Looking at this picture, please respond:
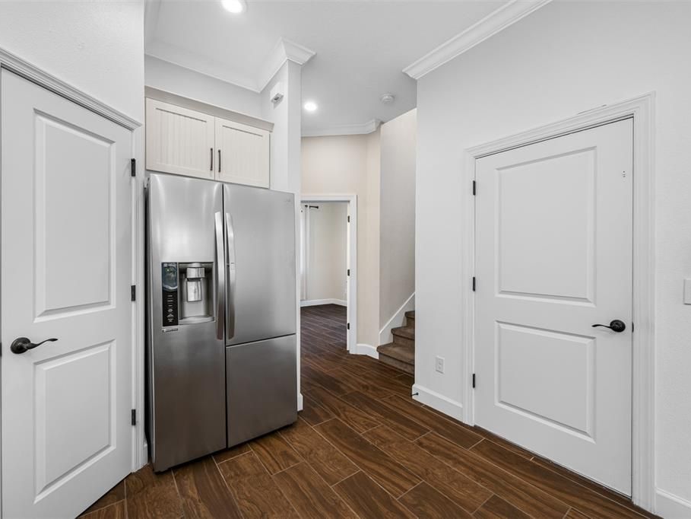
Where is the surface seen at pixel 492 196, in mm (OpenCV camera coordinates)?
(1069, -456, 2245)

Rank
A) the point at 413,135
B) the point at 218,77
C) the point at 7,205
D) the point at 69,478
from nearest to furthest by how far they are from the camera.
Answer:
1. the point at 7,205
2. the point at 69,478
3. the point at 218,77
4. the point at 413,135

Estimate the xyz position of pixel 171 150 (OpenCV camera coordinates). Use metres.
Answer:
(-1.24, -0.79, 2.34)

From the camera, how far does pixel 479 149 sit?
7.59ft

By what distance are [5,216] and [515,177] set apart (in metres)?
2.69

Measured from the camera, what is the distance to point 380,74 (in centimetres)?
296

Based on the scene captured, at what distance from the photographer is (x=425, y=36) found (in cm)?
240

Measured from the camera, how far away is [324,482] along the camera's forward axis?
183 centimetres

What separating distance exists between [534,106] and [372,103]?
6.30 ft

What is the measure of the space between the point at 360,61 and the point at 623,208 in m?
2.28

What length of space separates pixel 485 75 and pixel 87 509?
3.58 metres

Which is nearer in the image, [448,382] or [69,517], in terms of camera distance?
[69,517]

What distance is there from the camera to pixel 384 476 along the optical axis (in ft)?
6.11

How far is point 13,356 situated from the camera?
1.40 m

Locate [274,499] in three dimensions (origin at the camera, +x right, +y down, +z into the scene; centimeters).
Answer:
(-38, 128, 171)

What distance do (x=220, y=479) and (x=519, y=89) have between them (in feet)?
10.2

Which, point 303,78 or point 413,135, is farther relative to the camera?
point 413,135

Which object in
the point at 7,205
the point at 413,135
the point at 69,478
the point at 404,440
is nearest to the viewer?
the point at 7,205

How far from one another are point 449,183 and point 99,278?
2428 millimetres

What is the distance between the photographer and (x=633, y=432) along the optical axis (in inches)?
62.5

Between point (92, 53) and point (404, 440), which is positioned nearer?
point (92, 53)

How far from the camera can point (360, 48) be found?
257 cm

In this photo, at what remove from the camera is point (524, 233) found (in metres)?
2.07
